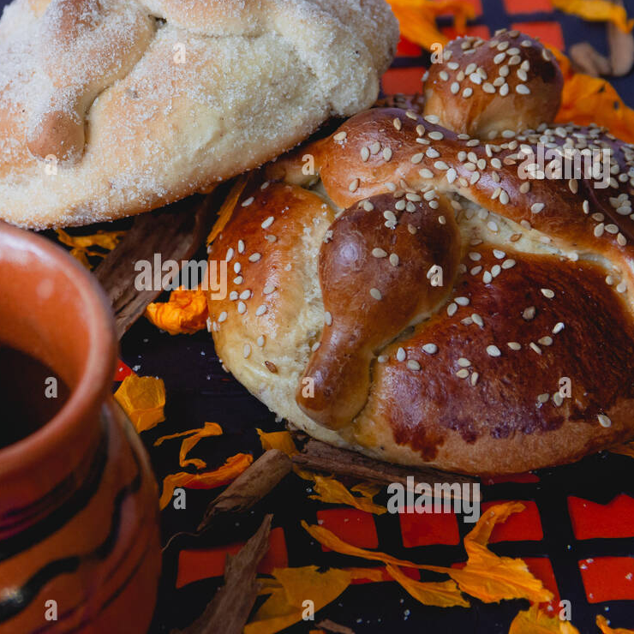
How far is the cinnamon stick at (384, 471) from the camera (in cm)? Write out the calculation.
Opposite edges: (303, 446), (479, 481)
True size ~ 4.1 cm
Apparent size = sqrt((479 - 303)**2 + (481 - 446)**2) = 179 px
Focal length ~ 1760 px
Depth = focal length * true size / apparent size = 1760 * 4.1 / 179 = 40.3 cm
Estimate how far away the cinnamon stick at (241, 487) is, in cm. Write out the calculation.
Opposite edges: (200, 532), (285, 453)
True size ~ 2.6 cm
Apparent size = sqrt((285 - 200)**2 + (532 - 453)**2) = 116 px
Depth = focal length * true size / apparent size = 1760 * 2.6 / 116 = 39.4 cm
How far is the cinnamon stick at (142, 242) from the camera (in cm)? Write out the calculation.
Opposite edges: (227, 189), (114, 314)
True size ~ 4.3 cm
Apparent size = sqrt((227 - 114)**2 + (314 - 189)**2) = 169 px
Depth = focal length * true size / apparent size = 1760 * 4.3 / 169 = 44.8 cm
